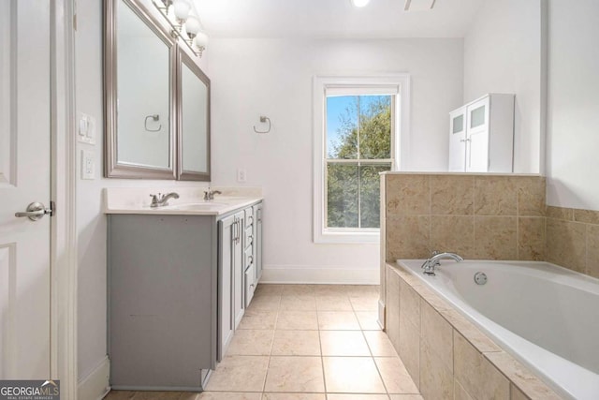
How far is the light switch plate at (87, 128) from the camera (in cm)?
137.3
